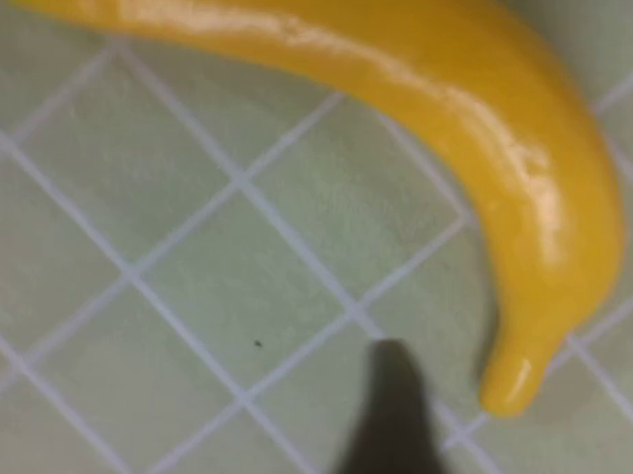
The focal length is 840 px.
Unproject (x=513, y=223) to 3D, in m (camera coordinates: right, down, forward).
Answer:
(0.043, -0.003, 0.185)

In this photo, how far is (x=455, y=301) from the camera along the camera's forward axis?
0.210m

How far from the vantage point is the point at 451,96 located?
0.175 m

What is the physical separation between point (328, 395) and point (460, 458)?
0.038m

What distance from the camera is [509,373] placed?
0.202 metres

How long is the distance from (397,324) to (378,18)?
7.6 centimetres

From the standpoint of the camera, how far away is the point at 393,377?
102 mm

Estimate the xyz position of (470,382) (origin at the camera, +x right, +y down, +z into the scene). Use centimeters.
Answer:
(3.9, 3.7, 21.3)

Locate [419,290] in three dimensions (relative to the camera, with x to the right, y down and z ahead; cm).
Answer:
(2.6, 1.3, 20.9)

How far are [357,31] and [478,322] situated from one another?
8.1 cm

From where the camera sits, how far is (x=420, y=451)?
0.272 ft

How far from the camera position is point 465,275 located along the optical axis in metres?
0.209

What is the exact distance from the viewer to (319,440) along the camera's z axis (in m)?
0.211

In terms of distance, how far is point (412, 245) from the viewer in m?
0.207

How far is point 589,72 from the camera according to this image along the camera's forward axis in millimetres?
207

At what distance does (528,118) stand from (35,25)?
0.368 feet

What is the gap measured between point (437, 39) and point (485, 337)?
7.8 cm

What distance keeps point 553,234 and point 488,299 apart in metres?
0.033
